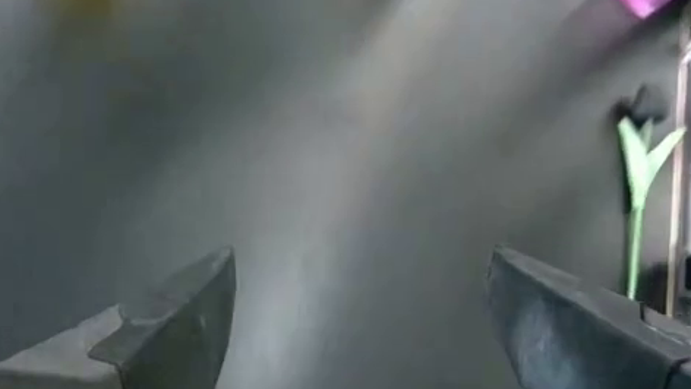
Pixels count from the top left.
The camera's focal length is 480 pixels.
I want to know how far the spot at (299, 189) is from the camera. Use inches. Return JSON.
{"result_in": 14.6}
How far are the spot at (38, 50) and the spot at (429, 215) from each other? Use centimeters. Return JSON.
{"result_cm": 32.9}
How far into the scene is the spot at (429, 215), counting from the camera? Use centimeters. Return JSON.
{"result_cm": 40.8}
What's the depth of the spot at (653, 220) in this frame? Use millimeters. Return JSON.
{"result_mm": 506}
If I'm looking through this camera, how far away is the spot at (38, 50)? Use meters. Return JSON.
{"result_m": 0.331}
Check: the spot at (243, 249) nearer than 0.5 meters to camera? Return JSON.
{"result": true}
